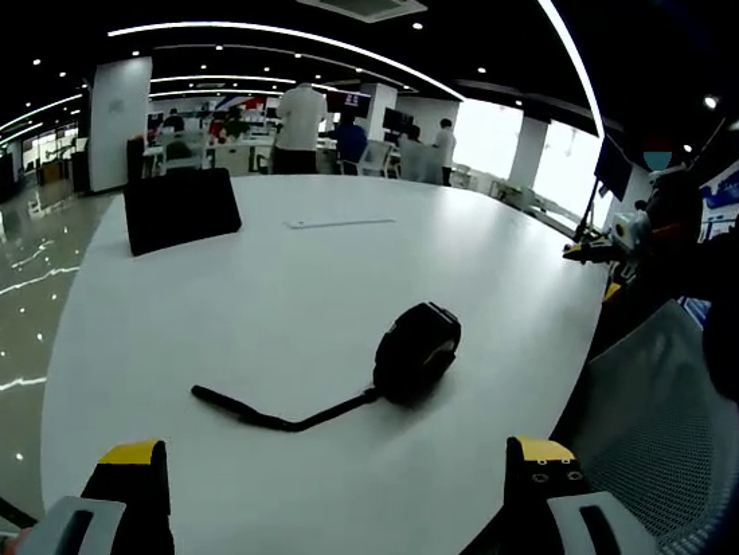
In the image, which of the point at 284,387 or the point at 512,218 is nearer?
the point at 284,387

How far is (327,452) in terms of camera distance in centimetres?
19.5

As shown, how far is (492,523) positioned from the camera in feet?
0.496

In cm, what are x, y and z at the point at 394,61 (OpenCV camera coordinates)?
(53.5, -407.6, 421.1)

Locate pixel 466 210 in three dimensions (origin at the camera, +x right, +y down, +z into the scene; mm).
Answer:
(403, -282, 1115)

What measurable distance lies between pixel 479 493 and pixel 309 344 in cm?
22.7

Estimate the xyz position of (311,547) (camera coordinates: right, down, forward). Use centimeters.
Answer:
(-3.6, 17.9, 12.3)

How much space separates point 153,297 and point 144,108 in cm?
505.6

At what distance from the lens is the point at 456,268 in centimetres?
55.7

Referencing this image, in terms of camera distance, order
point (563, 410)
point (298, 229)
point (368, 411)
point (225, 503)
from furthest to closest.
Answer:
1. point (298, 229)
2. point (563, 410)
3. point (368, 411)
4. point (225, 503)

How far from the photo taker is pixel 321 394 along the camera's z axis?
9.57 inches

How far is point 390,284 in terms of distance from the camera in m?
0.441

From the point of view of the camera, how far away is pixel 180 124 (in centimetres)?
346.0

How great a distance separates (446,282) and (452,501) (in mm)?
366

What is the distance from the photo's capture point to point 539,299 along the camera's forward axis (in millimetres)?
524

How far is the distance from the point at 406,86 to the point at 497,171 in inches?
116.84

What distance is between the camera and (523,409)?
0.266 metres

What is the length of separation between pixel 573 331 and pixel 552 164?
5.608 meters

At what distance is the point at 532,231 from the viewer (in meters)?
1.134

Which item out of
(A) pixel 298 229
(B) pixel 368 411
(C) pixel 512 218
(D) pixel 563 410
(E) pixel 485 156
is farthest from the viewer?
(E) pixel 485 156

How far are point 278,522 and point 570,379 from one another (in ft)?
1.323

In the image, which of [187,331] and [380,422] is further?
[187,331]
